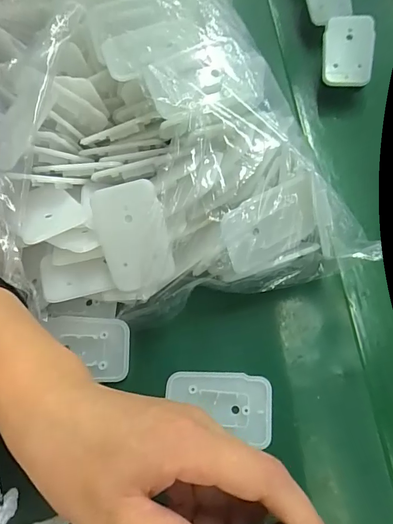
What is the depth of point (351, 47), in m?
0.324
